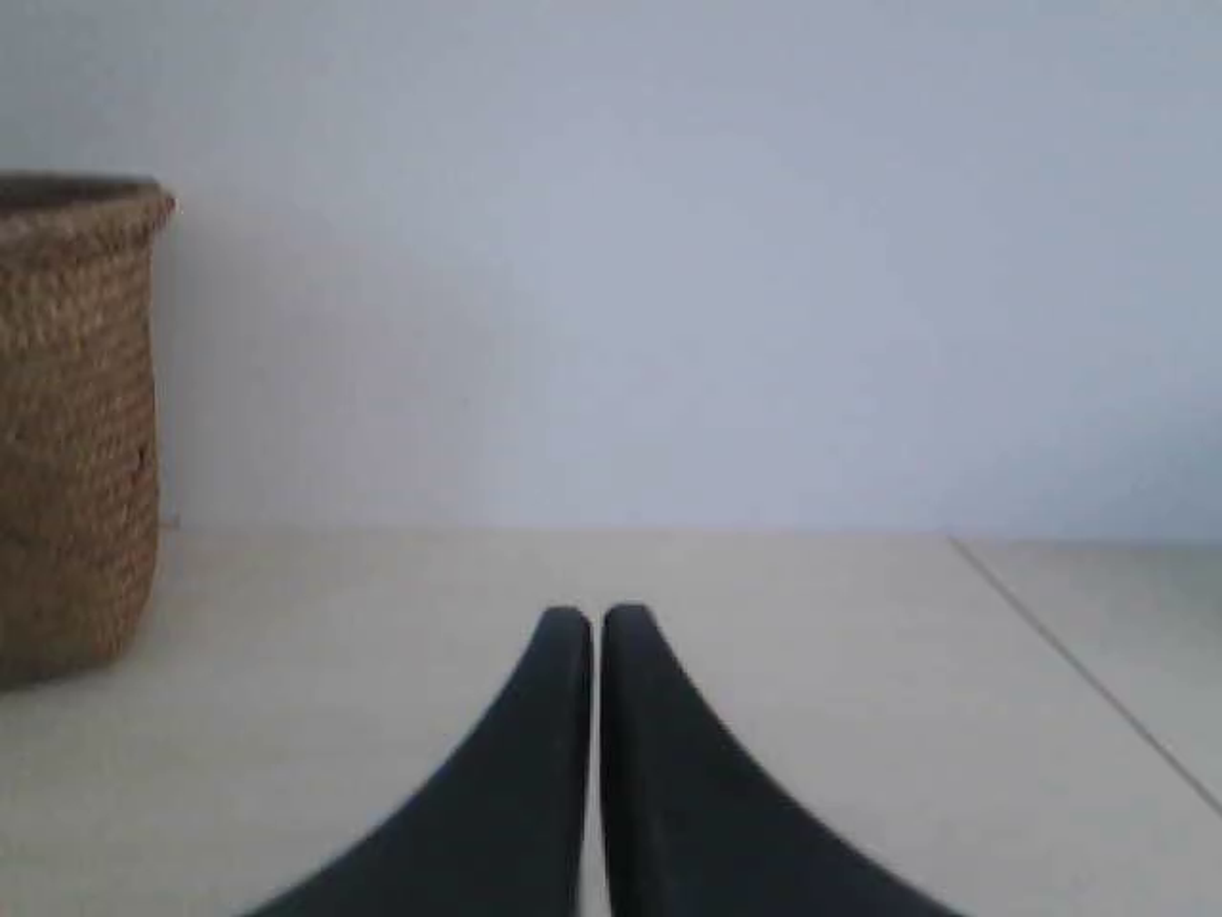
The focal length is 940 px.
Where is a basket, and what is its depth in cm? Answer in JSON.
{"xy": [75, 421], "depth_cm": 47.2}
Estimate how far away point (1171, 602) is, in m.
0.65
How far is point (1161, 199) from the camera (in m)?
0.65
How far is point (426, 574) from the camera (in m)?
0.63
